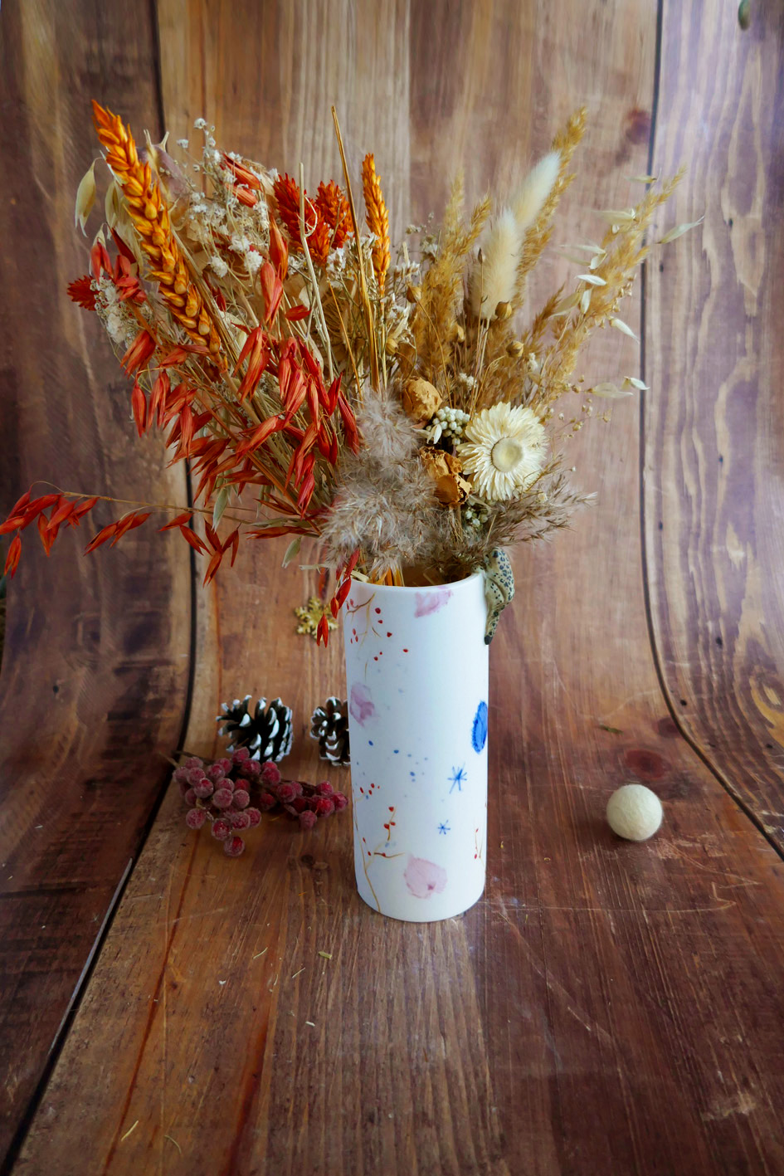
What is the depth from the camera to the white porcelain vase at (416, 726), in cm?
44.0
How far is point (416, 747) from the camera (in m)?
0.40
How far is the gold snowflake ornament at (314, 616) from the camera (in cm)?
67.1
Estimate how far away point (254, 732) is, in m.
0.57
